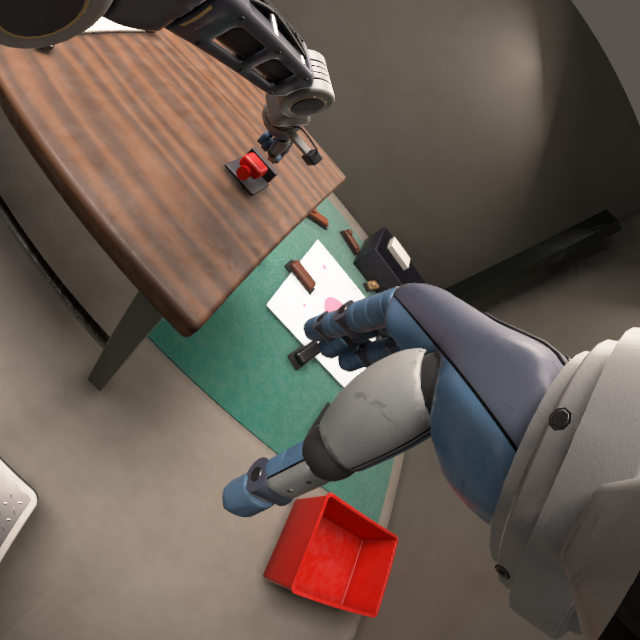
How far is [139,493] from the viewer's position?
82.5 centimetres

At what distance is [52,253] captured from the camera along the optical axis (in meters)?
0.87

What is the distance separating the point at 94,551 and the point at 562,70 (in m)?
3.40

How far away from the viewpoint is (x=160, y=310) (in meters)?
0.42

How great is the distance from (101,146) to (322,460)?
1.803ft

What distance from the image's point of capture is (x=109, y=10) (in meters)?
0.12

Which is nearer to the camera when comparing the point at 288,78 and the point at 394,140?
the point at 288,78

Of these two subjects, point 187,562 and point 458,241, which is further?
point 458,241

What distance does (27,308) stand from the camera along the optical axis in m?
0.76

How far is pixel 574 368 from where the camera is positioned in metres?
0.05

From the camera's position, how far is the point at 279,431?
1.31m

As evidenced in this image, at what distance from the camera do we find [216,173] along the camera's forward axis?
560 mm

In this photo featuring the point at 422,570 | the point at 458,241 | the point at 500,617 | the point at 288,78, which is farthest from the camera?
the point at 458,241

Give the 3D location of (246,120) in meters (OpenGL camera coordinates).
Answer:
(-0.184, 0.499, -0.709)

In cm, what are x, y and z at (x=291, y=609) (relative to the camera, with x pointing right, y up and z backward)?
(-11.5, -116.3, -96.7)

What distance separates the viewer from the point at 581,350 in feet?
4.82

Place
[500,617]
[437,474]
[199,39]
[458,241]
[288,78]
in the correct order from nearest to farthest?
[199,39]
[288,78]
[500,617]
[437,474]
[458,241]

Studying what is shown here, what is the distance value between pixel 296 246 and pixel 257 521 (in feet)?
4.75

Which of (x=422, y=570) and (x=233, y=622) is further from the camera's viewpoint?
(x=422, y=570)

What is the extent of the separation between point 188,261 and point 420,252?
247.2cm

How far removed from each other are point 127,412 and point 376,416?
3.537 ft

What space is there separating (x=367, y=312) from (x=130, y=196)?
1.440 feet

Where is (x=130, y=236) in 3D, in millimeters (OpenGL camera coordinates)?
(-257, 113, -388)
